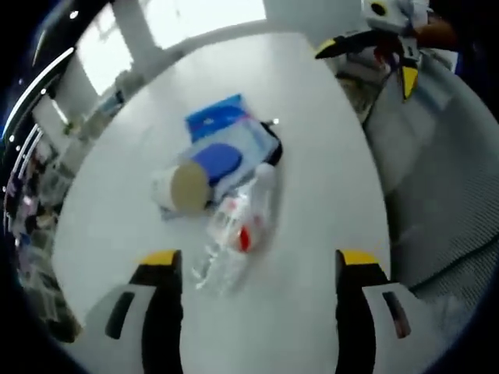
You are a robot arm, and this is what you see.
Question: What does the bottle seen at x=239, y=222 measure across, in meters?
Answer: 0.059

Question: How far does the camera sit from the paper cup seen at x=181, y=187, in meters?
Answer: 0.184

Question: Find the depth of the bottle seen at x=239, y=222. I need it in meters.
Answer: 0.167

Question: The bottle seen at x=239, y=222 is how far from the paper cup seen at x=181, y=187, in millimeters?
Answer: 83

